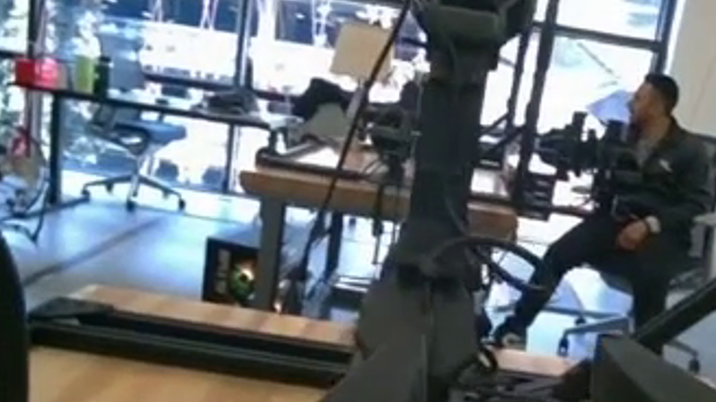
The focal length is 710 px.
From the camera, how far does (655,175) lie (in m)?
2.489

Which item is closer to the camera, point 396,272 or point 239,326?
point 396,272

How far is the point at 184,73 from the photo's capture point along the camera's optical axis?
4.547m

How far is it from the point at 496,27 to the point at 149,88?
4.362 m

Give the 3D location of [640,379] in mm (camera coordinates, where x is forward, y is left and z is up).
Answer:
(83, -35, -22)

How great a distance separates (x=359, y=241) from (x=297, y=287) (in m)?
0.616

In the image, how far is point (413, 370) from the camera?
89mm

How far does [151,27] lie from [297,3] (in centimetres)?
90.0

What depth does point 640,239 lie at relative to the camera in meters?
2.430

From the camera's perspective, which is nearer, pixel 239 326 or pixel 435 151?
pixel 435 151

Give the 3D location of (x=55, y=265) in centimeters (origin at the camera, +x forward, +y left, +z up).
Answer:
(338.5, 135.3, -29.9)

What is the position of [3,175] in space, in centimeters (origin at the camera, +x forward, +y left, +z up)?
(425.9, 196.8, 13.1)

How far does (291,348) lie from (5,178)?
4.021 metres

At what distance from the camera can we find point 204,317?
0.819 m

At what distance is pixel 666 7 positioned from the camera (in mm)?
4077

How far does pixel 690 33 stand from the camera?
392.2cm

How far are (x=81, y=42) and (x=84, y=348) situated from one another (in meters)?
4.249

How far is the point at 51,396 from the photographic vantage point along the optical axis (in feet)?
2.005

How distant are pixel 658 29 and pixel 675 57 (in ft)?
0.815

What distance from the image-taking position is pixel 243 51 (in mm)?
4471
